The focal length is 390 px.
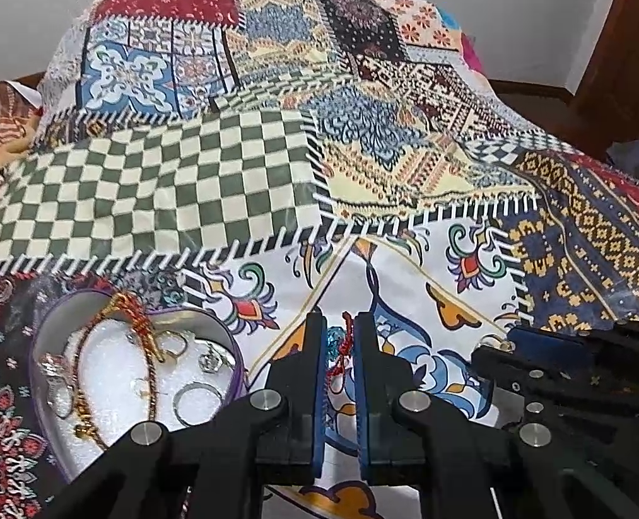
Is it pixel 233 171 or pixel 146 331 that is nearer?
pixel 146 331

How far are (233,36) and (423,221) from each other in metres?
0.463

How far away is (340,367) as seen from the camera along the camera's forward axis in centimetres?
18.5

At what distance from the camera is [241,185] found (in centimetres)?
22.8

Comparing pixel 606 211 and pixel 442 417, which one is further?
pixel 606 211

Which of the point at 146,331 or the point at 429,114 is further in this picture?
the point at 429,114

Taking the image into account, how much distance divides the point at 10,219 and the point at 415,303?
0.865 ft

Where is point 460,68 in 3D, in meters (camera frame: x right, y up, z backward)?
(0.256, 0.348, -0.616)

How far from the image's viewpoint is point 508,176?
0.906ft

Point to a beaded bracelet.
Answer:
(139, 326)

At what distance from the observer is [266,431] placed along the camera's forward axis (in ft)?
0.250

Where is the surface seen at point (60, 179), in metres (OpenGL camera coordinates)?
(-0.179, 0.050, -0.219)

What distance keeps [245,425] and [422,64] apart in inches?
25.95

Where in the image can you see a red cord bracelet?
(342, 349)

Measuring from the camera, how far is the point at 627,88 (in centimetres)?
134.2

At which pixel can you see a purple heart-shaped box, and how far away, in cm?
(47, 326), 14.8 cm

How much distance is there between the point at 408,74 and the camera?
0.564 meters

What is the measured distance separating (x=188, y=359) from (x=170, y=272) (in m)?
0.068

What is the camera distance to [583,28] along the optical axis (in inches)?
58.75

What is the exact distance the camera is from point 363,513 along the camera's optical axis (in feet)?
0.463
